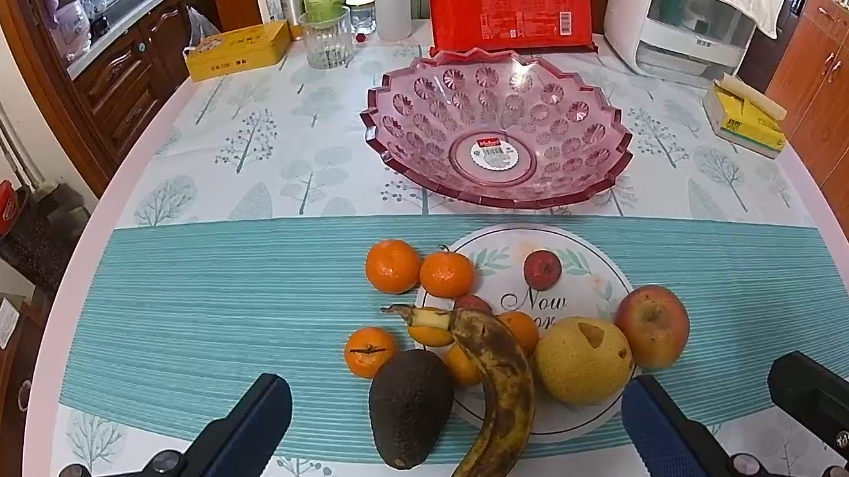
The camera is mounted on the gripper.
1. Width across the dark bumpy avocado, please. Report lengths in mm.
54
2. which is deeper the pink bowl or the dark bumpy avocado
pink bowl
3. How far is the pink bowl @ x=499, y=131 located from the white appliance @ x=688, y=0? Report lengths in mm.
417
